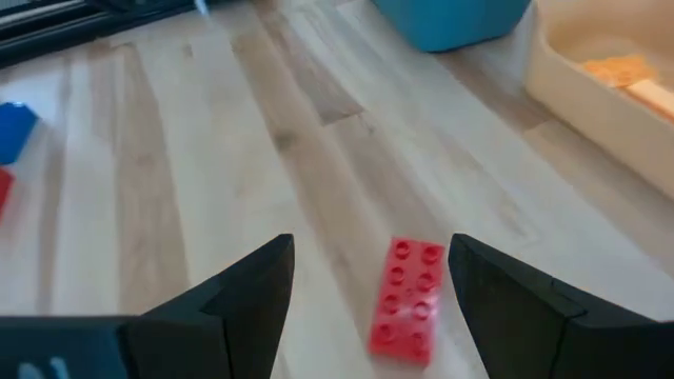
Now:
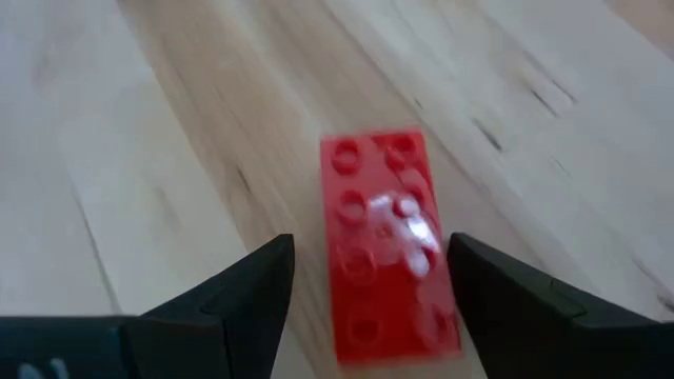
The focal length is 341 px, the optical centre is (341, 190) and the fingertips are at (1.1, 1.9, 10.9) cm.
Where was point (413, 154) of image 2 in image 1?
[436, 257]
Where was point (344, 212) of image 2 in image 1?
[392, 276]
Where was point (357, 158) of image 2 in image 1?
[406, 252]
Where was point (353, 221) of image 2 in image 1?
[395, 281]
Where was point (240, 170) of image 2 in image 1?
[343, 256]
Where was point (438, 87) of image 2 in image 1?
[458, 220]
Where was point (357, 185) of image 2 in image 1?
[403, 265]
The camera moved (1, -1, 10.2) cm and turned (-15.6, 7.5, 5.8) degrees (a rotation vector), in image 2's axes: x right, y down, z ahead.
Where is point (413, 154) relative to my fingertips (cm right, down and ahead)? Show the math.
Match in image 1: (436, 257)
Lens distortion: small, but the point shifts too little to triangulate reliably
Depth ≈ 10.2 cm
Right of the camera = (x - centre x) * depth / focal length = (413 - 341) * 10.2 / 341 = 2.2 cm
Down from the camera = (y - centre y) * depth / focal length = (154 - 190) * 10.2 / 341 = -1.1 cm
From the fingertips = (right, down, depth) - fingertips = (2.2, -1.1, 10.2) - (1.1, 1.9, 10.9) = (1.1, -3.0, -0.7) cm
Is that point where the fingertips would close? no
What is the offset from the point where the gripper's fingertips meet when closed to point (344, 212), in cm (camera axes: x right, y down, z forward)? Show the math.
Match in image 1: (392, 276)
Lens distortion: small, but the point shifts too little to triangulate reliably
Depth ≈ 9.5 cm
Right of the camera = (x - centre x) * depth / focal length = (344 - 341) * 9.5 / 341 = 0.1 cm
Down from the camera = (y - centre y) * depth / focal length = (212 - 190) * 9.5 / 341 = 0.6 cm
From the fingertips = (right, down, depth) - fingertips = (0.1, 0.6, 9.5) - (1.1, 1.9, 10.9) = (-1.0, -1.3, -1.4) cm
Is that point where the fingertips would close? maybe
